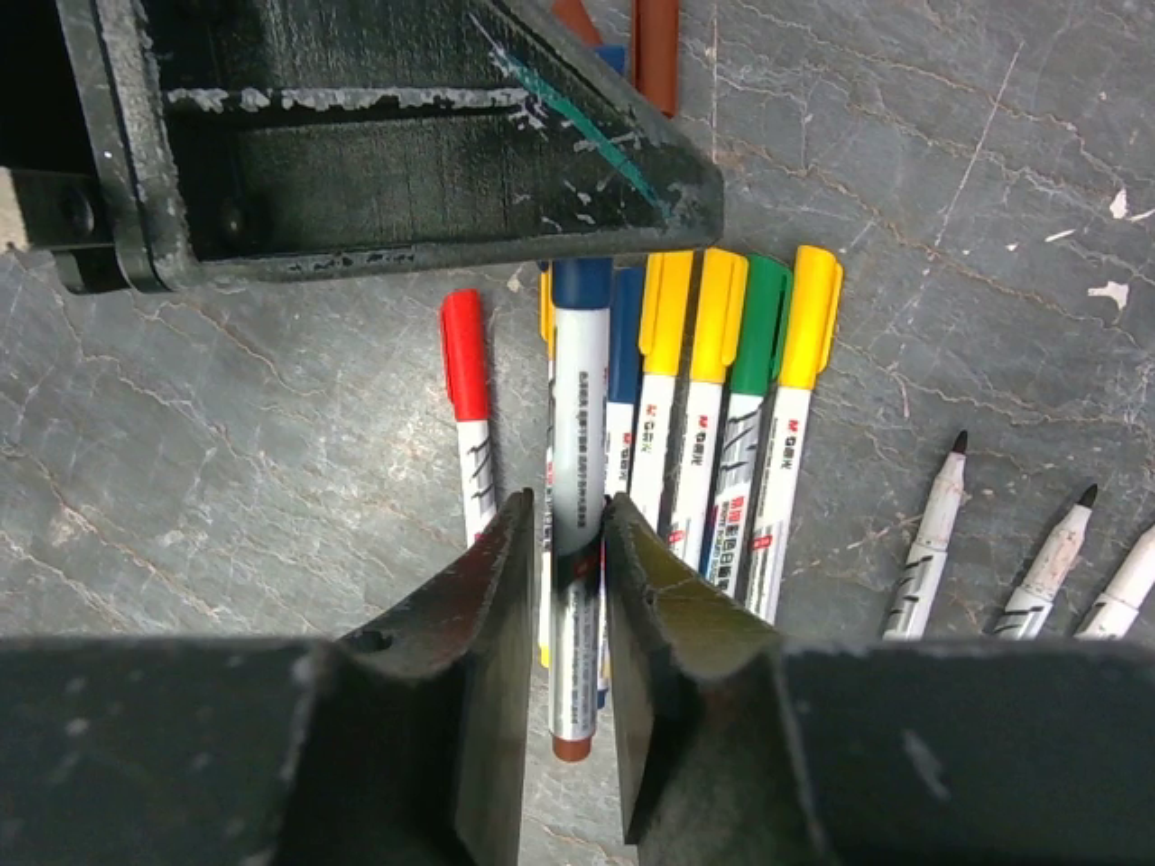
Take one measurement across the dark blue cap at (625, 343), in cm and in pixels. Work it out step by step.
True span ~ 4.0 cm
Opposite edges: (623, 403), (629, 269)
Span in pixels = sqrt((629 - 623)**2 + (403 - 269)**2) = 134 px
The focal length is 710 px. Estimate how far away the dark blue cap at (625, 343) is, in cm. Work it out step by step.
Depth = focal length * true span / span in pixels = 710 * 4.0 / 134 = 21.2 cm
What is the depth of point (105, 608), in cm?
26.3
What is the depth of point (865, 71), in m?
0.21
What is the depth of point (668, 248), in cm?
11.2
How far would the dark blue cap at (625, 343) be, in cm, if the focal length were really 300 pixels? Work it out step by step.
Depth = focal length * true span / span in pixels = 300 * 4.0 / 134 = 9.0 cm
